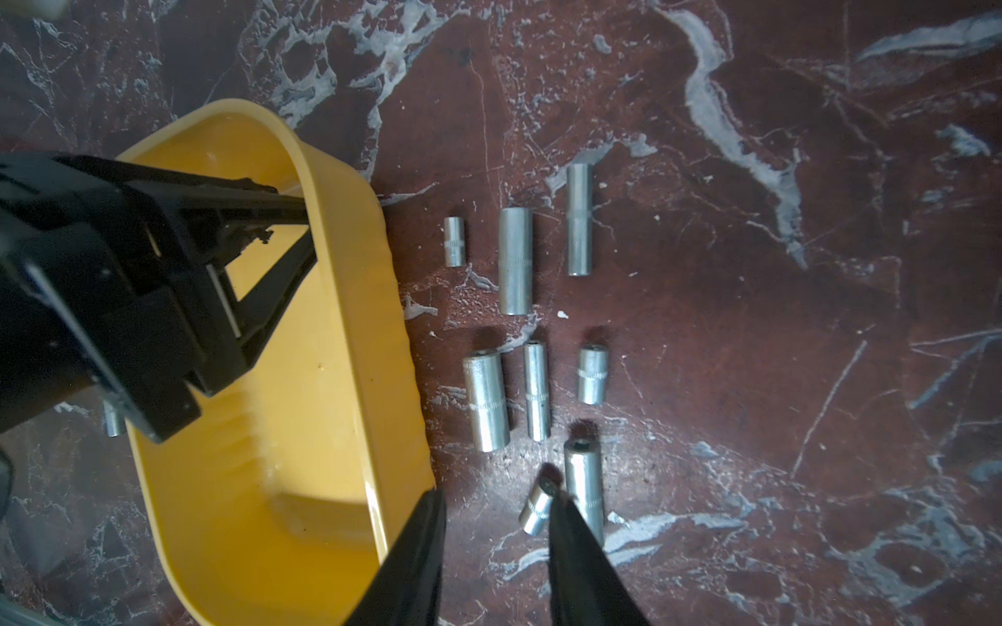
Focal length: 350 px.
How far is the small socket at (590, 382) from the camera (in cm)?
16.0
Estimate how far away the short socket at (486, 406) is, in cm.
17.2
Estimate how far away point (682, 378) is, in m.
0.165
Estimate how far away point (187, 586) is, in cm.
20.1
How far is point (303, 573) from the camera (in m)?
0.217
